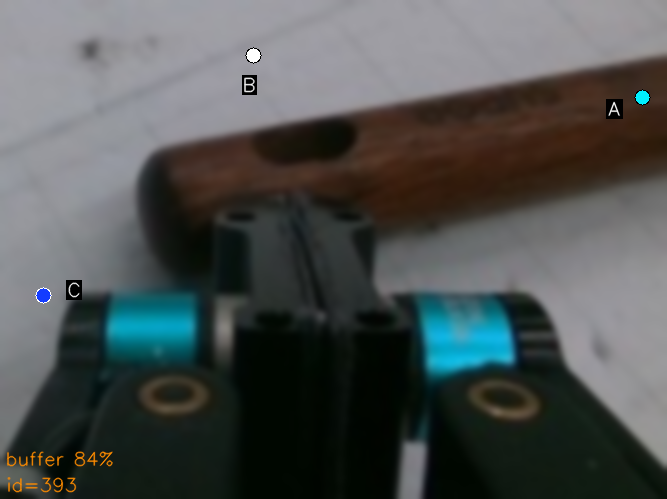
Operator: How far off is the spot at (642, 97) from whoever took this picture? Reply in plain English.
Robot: It's 128 millimeters away.
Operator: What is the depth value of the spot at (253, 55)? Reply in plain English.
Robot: 134 millimeters.
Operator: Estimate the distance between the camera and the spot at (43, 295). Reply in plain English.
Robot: The spot at (43, 295) sits about 107 millimeters away.
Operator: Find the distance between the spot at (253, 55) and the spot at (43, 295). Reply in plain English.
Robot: 53 millimeters
